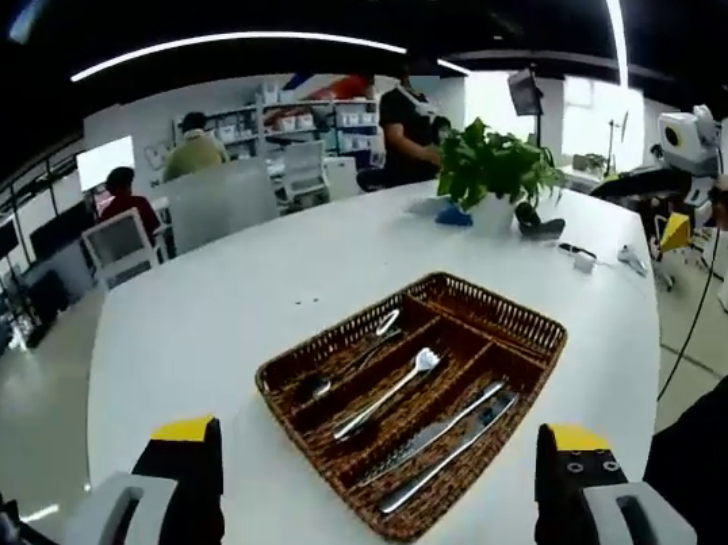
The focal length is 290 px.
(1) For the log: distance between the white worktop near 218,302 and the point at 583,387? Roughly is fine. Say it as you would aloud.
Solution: sixty-eight centimetres
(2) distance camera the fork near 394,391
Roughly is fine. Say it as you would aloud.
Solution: thirty-two centimetres
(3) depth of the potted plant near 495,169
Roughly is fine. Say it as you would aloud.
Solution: sixty-four centimetres
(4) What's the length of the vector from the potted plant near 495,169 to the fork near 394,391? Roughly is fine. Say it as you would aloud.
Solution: sixty centimetres
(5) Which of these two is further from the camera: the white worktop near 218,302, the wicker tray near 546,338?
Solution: the white worktop
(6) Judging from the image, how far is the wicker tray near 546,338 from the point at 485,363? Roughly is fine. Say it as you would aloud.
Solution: twelve centimetres
